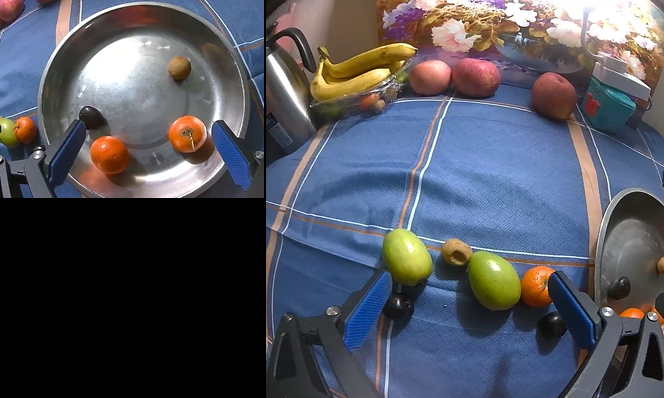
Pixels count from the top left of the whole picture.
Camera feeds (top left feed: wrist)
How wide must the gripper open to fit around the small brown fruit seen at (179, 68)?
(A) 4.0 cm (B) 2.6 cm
(B)

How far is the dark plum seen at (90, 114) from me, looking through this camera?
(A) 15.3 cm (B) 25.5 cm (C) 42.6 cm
(A)

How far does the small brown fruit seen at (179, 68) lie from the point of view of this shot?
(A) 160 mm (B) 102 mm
(A)

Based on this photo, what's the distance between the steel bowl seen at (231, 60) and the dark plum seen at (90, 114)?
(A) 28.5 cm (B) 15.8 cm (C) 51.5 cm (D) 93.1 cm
(B)

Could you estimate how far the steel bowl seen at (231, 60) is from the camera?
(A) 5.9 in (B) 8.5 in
(A)

